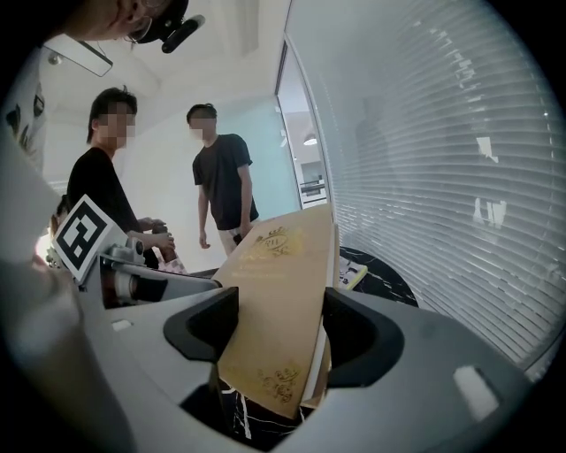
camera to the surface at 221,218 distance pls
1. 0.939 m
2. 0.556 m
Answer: 1. 0.939 m
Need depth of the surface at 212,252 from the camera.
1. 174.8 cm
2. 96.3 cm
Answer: 1. 174.8 cm
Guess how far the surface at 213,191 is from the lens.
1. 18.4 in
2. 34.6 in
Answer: 2. 34.6 in
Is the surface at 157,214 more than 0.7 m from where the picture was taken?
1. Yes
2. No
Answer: 1. Yes
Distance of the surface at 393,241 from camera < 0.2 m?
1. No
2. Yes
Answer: 1. No
